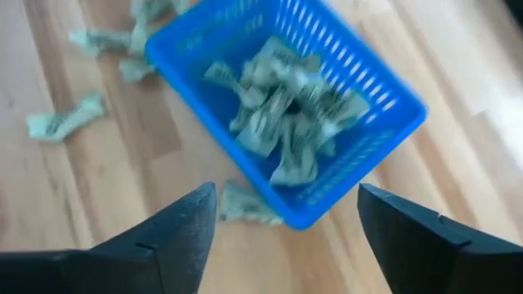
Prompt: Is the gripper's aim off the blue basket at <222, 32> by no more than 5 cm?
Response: no

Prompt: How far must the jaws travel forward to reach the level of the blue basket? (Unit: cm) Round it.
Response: 12

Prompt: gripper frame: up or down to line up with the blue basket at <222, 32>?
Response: up

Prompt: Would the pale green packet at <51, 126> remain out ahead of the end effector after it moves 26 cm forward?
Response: no

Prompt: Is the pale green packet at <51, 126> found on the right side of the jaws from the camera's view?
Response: no

